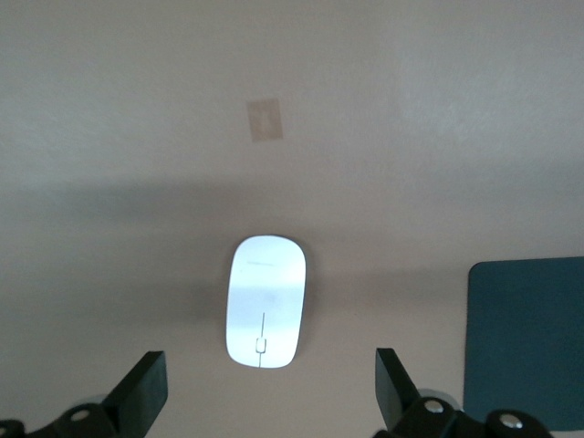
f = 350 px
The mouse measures 6.2 centimetres across.
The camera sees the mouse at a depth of 28.5 centimetres.
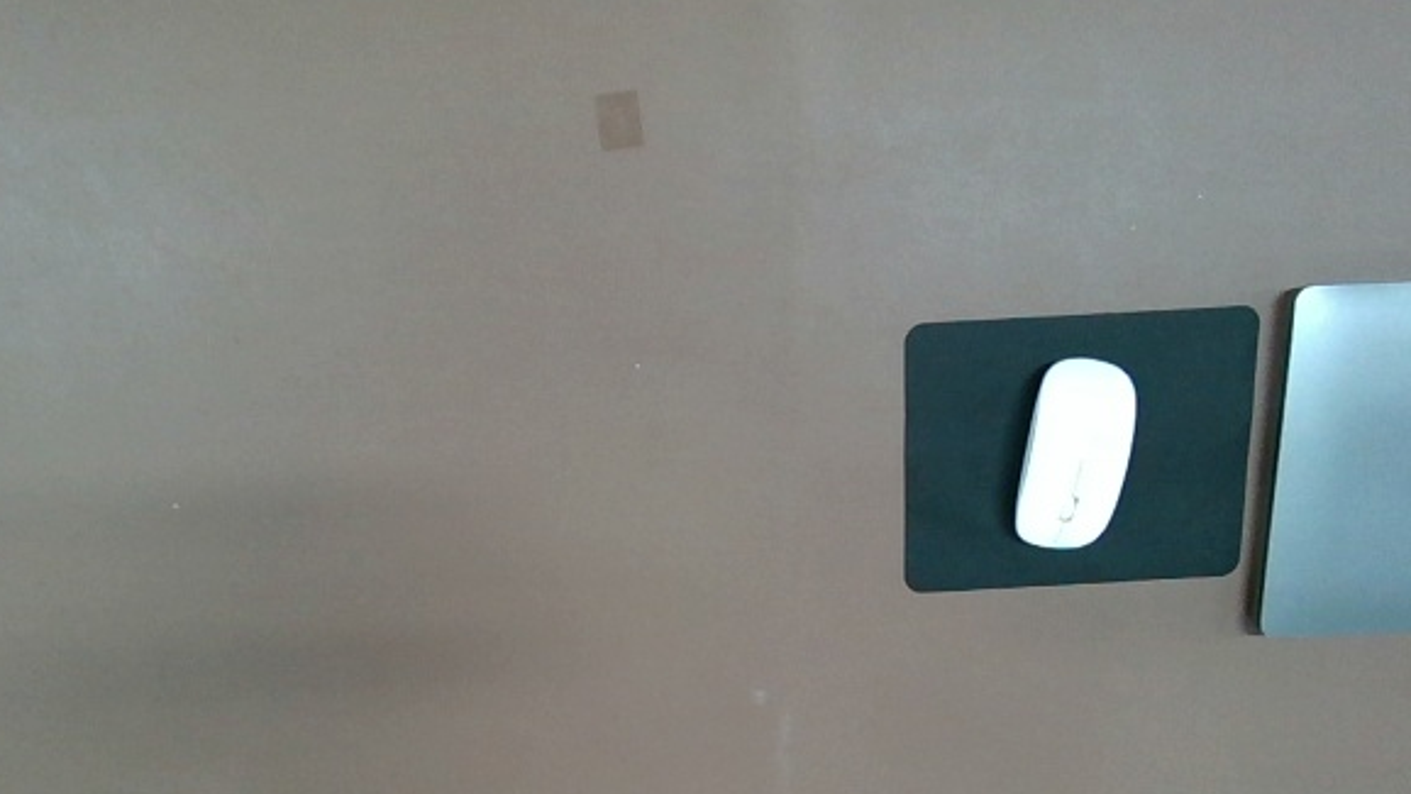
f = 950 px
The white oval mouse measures 5.9 centimetres across.
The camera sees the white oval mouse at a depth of 54.2 centimetres.
